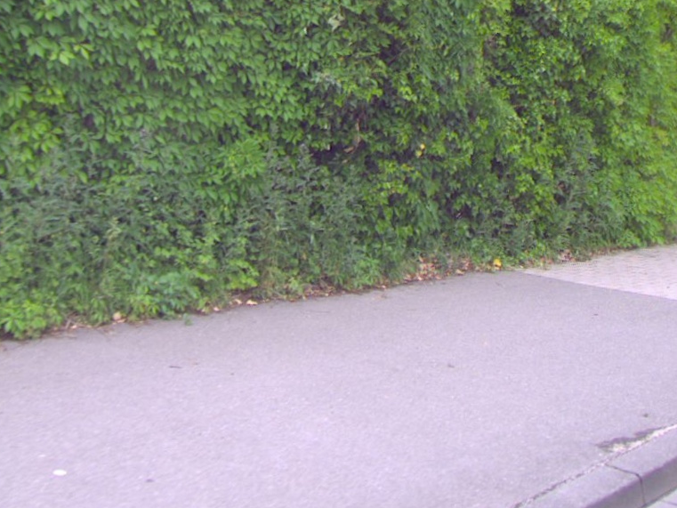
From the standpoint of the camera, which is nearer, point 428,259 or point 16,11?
point 16,11

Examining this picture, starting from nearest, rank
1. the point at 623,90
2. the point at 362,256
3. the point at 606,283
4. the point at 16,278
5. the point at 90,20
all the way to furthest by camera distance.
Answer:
the point at 16,278, the point at 90,20, the point at 362,256, the point at 606,283, the point at 623,90

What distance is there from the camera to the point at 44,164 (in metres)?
5.67

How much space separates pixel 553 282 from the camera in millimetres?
8863

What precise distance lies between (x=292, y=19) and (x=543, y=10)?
3.97m

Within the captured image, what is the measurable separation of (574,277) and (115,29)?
518 centimetres

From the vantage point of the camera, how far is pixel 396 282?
805 cm

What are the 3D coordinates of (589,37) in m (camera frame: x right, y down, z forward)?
(2.88, -2.46, 10.93)

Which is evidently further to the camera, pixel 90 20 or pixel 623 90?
pixel 623 90

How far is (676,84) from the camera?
42.6 ft

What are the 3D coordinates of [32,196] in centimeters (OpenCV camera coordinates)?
(-215, -37, 599)

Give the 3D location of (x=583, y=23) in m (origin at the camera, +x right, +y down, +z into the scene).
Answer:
(2.81, -2.62, 10.90)

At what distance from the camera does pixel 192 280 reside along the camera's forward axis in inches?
261

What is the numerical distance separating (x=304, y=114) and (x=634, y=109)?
18.9 feet

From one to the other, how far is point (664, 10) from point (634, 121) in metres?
1.72

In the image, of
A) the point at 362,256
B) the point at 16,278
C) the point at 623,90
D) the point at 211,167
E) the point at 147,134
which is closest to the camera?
the point at 16,278

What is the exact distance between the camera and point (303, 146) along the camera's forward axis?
26.2 ft

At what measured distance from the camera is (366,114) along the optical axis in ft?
27.7

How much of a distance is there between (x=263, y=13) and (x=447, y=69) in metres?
2.12

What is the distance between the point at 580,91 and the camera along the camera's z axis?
37.2 ft

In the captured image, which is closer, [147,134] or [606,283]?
[147,134]

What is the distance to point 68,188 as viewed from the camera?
19.9 feet

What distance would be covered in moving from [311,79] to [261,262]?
164 cm
